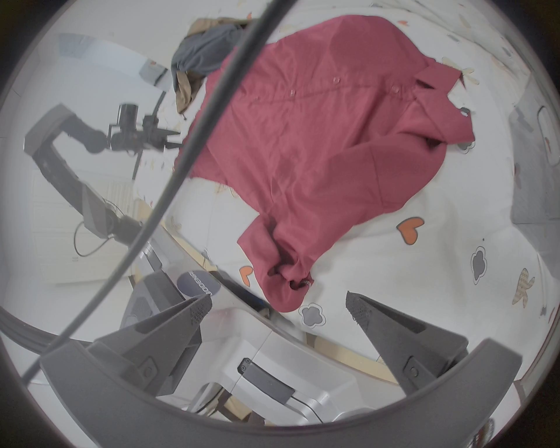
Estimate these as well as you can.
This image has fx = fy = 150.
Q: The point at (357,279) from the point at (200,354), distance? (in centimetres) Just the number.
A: 23
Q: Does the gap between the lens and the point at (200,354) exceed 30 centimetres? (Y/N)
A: N.
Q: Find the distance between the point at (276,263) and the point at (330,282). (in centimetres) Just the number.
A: 8
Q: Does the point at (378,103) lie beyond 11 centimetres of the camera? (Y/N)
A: Y.
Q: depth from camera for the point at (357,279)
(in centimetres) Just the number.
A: 18
